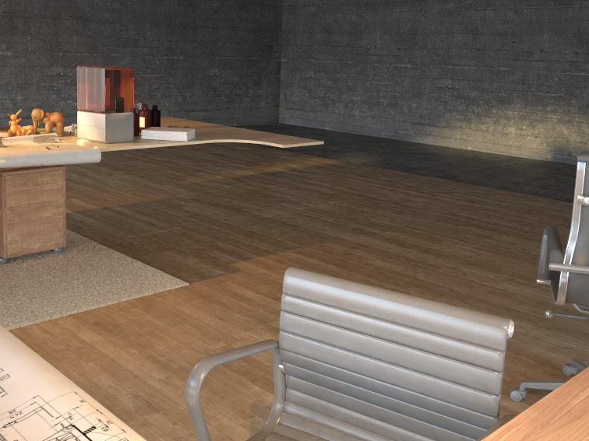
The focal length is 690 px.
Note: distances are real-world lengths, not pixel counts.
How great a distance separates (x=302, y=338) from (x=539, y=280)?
1535 millimetres

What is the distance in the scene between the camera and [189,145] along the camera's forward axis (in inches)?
370

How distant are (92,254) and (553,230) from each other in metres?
2.87

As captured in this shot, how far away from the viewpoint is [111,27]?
1066 centimetres

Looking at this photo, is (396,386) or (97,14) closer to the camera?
(396,386)

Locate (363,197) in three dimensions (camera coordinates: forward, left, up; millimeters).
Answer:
(6472, -647, 222)

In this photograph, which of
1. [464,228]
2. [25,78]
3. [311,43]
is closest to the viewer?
[464,228]

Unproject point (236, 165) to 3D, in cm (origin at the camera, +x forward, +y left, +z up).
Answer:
(797, 68, 64)

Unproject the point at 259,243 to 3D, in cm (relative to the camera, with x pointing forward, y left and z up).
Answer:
(482, 25, -15)

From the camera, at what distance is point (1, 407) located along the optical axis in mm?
1133

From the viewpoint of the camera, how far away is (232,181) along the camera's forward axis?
698 centimetres

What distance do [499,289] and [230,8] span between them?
9.49 meters

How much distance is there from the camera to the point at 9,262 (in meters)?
4.18

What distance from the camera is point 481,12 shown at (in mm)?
10119

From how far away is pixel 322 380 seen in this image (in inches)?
59.3

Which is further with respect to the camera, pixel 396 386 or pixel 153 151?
pixel 153 151

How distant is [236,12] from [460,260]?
900cm

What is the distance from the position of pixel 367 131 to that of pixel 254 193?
597 cm

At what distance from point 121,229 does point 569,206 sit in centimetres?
405

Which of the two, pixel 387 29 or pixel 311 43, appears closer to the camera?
pixel 387 29

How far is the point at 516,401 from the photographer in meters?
2.78

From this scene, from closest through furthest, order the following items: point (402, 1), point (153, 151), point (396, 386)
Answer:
1. point (396, 386)
2. point (153, 151)
3. point (402, 1)

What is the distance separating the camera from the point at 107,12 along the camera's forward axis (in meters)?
10.6
